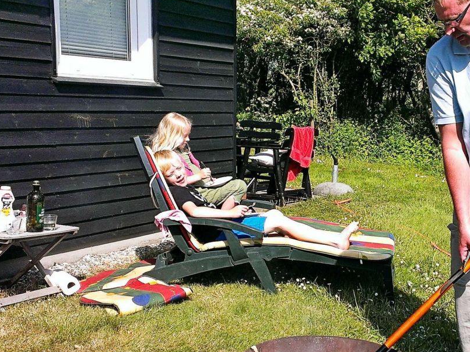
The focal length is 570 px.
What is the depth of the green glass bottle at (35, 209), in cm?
399.8
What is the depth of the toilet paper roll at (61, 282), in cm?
412.1
